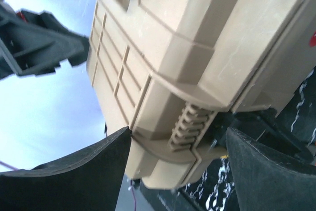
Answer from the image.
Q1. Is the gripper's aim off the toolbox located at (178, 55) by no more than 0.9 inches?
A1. no

